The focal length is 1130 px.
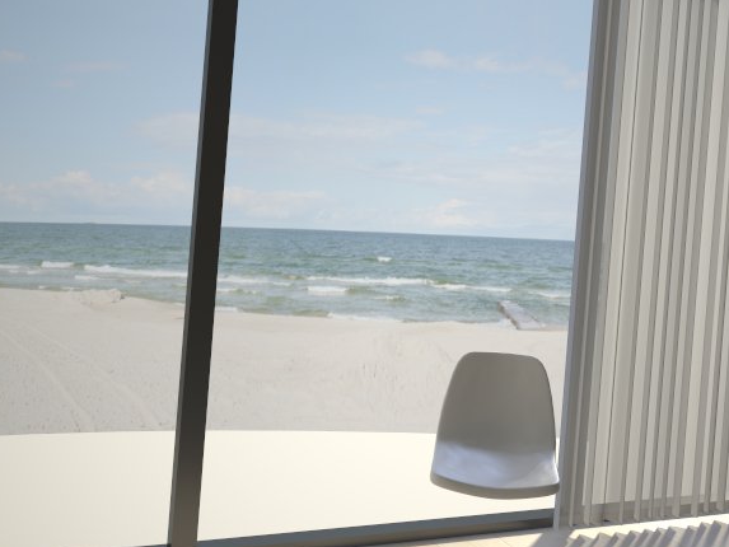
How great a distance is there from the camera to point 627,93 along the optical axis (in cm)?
380

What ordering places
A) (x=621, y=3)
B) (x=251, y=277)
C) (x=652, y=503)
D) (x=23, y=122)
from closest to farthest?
1. (x=621, y=3)
2. (x=652, y=503)
3. (x=23, y=122)
4. (x=251, y=277)

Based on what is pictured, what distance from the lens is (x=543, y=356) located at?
14.5 meters

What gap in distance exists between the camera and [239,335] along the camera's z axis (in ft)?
46.1

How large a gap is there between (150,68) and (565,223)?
5.47m

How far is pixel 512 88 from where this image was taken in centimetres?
1409

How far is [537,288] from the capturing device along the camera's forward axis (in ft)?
47.3

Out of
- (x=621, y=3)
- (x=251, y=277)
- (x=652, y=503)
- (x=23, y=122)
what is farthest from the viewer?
(x=251, y=277)

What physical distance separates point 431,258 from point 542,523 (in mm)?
10334

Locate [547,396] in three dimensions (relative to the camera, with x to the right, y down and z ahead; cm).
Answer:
(56, 38, 349)

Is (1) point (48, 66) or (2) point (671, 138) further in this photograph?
(1) point (48, 66)

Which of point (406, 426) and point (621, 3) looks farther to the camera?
point (406, 426)

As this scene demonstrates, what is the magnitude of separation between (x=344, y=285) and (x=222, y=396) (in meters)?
1.97

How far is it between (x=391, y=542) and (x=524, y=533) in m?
0.49

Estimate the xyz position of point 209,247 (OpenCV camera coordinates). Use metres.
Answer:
(-0.46, -0.08, 3.44)

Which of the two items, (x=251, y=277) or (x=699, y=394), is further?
(x=251, y=277)

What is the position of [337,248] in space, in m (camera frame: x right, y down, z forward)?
(-0.32, -0.31, 14.12)

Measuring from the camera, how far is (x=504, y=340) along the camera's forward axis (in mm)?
14481

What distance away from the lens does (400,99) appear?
13982 millimetres

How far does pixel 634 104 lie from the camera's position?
3.79 meters

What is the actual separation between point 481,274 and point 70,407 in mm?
5131

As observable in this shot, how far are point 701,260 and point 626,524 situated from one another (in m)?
0.99

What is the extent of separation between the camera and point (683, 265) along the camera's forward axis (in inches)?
155
